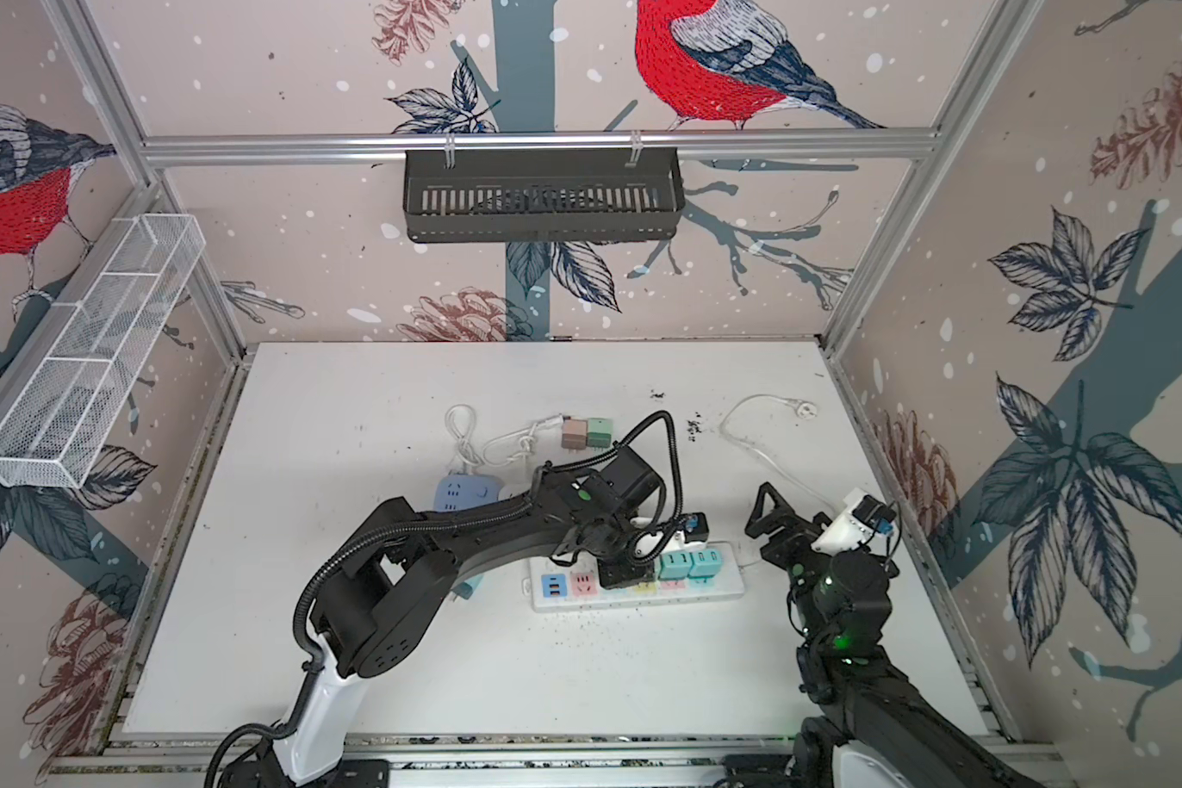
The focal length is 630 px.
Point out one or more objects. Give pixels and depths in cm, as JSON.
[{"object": "white mesh shelf", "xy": [143, 257], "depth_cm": 92.6}, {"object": "black wire basket", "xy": [502, 196], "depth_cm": 107.6}]
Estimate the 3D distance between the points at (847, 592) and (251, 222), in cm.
102.3
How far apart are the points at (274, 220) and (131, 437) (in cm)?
42.2
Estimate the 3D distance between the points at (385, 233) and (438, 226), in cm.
20.7
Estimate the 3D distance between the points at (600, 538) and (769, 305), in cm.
74.1
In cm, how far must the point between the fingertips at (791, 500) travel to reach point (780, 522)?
10.1
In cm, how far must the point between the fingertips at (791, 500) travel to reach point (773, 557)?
10.8
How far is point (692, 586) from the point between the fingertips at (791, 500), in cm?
18.1
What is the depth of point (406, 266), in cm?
114.9
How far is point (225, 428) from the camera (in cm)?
112.8
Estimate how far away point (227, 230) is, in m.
1.08
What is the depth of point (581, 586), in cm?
88.9
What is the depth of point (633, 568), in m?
0.78
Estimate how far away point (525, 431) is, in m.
1.07
